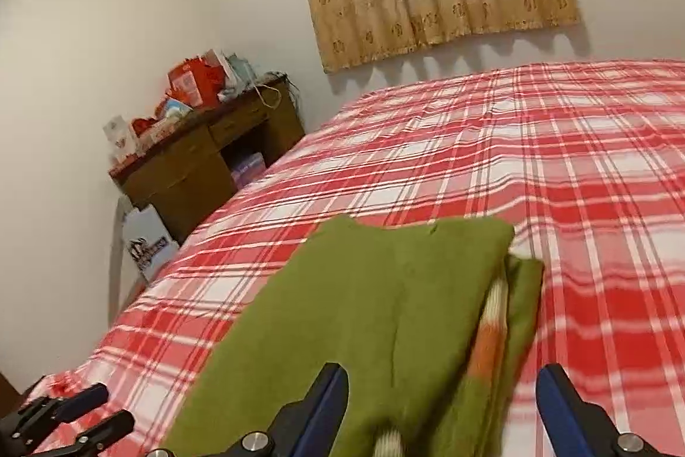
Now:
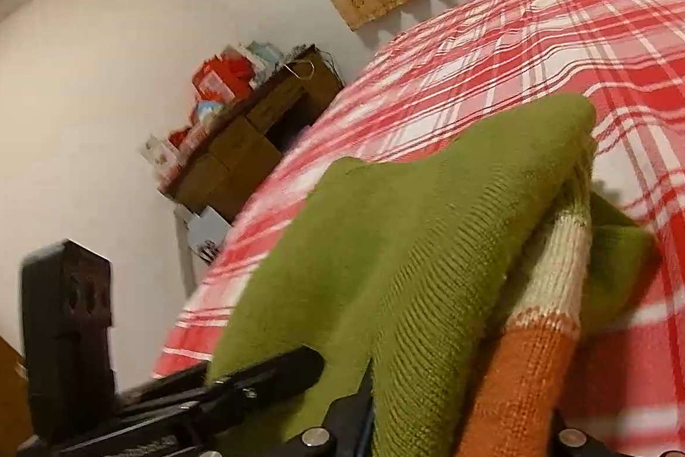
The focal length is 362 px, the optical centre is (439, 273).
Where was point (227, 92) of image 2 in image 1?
[196, 95]
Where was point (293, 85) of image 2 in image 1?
[257, 109]
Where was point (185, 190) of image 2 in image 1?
[134, 182]
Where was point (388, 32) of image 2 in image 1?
[357, 84]
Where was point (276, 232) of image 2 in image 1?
[248, 251]
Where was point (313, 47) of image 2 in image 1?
[285, 77]
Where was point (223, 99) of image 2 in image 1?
[190, 102]
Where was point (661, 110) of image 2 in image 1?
[561, 222]
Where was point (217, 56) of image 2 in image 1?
[199, 57]
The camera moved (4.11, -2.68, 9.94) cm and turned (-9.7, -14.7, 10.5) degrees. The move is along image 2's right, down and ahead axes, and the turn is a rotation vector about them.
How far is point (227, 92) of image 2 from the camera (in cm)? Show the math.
In image 1: (196, 95)
Lens distortion: too large to triangulate
Depth by eye ≈ 162.5 cm
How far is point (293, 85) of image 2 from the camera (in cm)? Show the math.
In image 1: (257, 109)
Lens distortion: too large to triangulate
Depth by eye ≈ 169.3 cm
